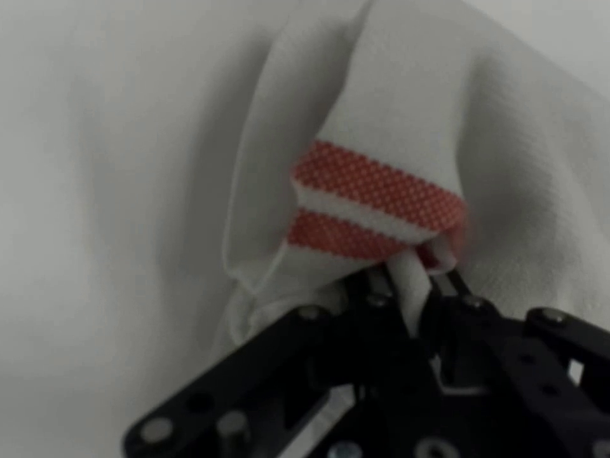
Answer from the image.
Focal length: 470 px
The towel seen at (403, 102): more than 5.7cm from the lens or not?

Yes.

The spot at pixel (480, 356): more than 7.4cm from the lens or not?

Yes.

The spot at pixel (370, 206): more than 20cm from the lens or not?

No.

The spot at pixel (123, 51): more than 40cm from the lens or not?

No.

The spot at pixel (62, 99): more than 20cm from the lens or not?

No.

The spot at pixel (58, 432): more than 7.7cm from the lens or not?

Yes.

